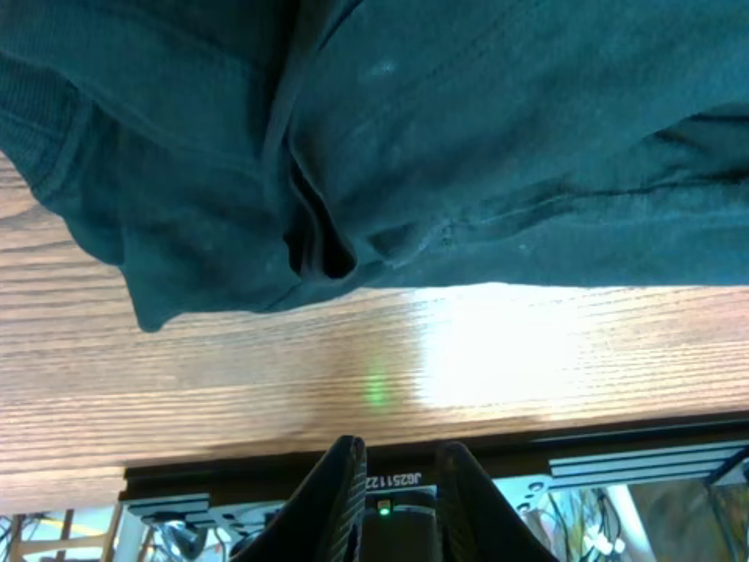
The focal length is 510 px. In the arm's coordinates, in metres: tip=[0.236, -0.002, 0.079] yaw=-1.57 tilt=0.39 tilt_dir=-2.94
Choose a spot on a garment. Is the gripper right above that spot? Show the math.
Garment: pixel (286, 153)
Where the gripper would land: (381, 208)
Gap right in the picture ≈ -0.024 m
Gap up in the picture ≈ 0.015 m
Picture right, in the arm's axes = (cos(yaw), sin(yaw)) = (cos(-1.57), sin(-1.57)) = (0.001, -1.000)
Picture up, in the arm's axes = (-sin(yaw), cos(yaw)) = (1.000, 0.001)
Move = gap right · picture right + gap up · picture up = -0.024 · (0.001, -1.000) + 0.015 · (1.000, 0.001) = (0.015, 0.024) m
New position = tip + move = (0.236, -0.002) + (0.015, 0.024) = (0.251, 0.022) m
Distance to move = √(0.015² + 0.024²) = 0.028 m
Lined up (within 0.02 m)? 0.028 ≥ 0.02, so no
